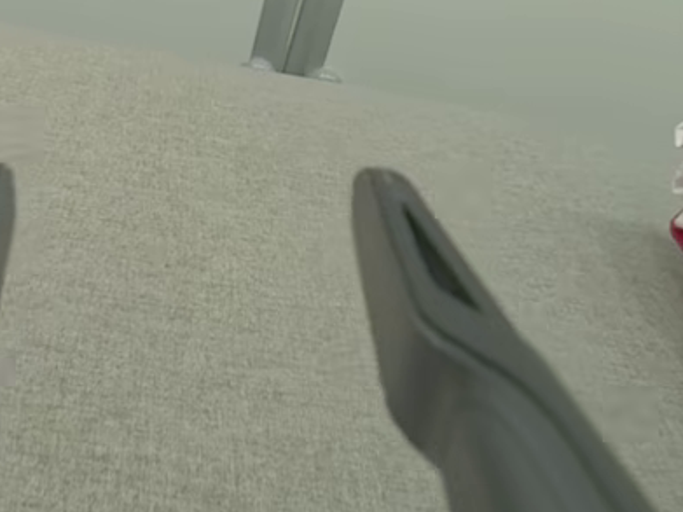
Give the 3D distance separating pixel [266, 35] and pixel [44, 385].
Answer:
60.4 cm
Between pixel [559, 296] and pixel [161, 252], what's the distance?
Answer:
15.4 cm
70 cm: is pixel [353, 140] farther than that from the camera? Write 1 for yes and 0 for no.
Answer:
0
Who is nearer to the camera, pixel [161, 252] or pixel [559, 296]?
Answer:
Pixel [161, 252]
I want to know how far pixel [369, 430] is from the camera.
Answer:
26.9 cm
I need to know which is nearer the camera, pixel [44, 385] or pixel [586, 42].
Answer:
Pixel [44, 385]
